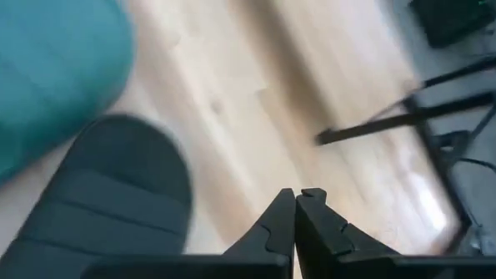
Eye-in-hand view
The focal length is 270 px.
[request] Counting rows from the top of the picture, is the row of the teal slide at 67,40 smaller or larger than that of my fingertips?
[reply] Smaller.
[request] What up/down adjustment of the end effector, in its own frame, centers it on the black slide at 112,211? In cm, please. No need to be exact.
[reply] Down 4 cm.
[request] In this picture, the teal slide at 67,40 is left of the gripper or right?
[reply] Left.
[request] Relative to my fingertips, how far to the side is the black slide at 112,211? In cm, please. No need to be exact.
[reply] Left 11 cm.
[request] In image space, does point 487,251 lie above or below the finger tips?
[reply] Below.
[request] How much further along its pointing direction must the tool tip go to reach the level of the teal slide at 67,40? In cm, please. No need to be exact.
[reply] 9 cm.
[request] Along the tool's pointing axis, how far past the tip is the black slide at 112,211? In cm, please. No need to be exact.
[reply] 5 cm.
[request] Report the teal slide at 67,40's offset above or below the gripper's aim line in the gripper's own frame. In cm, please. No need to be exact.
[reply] Up 6 cm.
